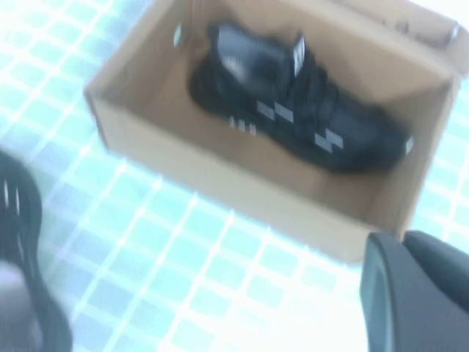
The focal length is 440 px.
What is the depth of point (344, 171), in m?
0.52
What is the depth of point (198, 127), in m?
0.55
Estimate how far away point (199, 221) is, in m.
0.51
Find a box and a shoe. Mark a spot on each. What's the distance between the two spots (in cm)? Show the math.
Box: pixel (404, 65), depth ≈ 47.9 cm
Shoe: pixel (267, 86), depth ≈ 49.2 cm
Offset across the image ≈ 14.6 cm
Depth offset = 49.2 - 47.9 = 1.3 cm
Straight-line distance = √(offset across the image² + depth offset²) = √(14.6² + 1.3²) = 14.7 cm
